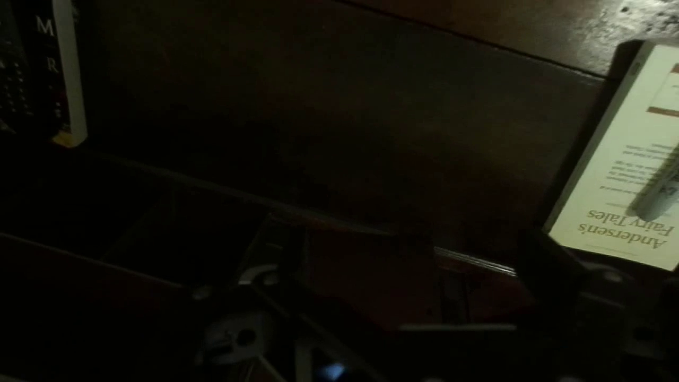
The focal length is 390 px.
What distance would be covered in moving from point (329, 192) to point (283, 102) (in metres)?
0.11

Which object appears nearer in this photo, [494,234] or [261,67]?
[261,67]

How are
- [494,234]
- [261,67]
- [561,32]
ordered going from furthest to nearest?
[494,234]
[261,67]
[561,32]

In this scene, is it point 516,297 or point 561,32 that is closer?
point 561,32

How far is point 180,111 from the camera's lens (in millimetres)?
418

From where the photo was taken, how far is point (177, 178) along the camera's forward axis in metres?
0.46

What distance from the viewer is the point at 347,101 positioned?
0.38 m

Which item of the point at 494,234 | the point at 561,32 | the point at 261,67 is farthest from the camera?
the point at 494,234

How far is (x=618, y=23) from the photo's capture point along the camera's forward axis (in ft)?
1.01

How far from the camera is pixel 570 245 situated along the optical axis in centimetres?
40.2

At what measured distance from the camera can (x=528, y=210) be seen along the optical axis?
1.344 ft

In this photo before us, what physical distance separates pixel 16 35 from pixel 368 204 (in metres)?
0.36

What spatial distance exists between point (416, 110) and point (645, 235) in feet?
0.85

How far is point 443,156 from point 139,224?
32.8 centimetres

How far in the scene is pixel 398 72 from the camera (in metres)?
0.36

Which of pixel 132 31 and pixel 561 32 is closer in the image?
pixel 561 32

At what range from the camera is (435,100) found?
0.36 metres

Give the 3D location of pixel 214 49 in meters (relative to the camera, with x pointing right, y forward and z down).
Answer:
(-0.123, 0.375, -0.140)

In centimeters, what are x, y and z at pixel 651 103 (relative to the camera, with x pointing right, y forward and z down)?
(25.5, 32.1, -7.5)

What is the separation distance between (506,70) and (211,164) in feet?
1.05

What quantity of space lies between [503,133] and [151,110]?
1.200 ft

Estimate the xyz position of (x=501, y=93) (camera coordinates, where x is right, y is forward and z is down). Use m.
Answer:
(0.143, 0.351, -0.091)

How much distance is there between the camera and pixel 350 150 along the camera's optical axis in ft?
1.34
